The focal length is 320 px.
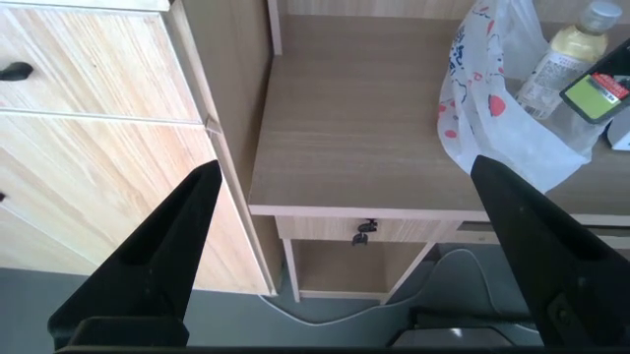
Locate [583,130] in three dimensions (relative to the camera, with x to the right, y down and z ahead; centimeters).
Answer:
(39.1, -8.1, 46.3)

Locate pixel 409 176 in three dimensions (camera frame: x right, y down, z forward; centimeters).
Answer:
(14.0, -1.3, 46.8)

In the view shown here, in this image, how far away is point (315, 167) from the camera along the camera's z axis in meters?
0.473

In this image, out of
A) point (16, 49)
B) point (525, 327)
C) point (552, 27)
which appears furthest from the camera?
point (525, 327)

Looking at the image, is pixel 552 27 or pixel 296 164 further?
pixel 552 27

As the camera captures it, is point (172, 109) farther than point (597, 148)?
No

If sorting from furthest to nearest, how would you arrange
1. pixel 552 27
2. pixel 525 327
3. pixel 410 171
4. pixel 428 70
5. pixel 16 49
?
pixel 525 327, pixel 552 27, pixel 428 70, pixel 410 171, pixel 16 49

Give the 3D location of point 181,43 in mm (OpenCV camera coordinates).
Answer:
(-117, -129, 295)

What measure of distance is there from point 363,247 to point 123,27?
2.947 ft

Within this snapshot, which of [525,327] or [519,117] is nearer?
[519,117]

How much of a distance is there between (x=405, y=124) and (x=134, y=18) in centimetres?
39.4

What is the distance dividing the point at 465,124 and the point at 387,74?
195 millimetres

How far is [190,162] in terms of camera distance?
434 millimetres

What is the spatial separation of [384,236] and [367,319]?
0.596 metres

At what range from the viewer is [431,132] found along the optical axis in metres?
0.515

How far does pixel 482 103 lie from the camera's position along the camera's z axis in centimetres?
43.0

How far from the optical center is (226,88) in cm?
40.0

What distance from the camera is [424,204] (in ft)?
1.453

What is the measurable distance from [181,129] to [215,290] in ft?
2.486

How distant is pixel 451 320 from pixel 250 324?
2.075ft

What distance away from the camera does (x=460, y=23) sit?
0.686 metres

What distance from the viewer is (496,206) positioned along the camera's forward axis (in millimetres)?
111

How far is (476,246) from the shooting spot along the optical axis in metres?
1.148
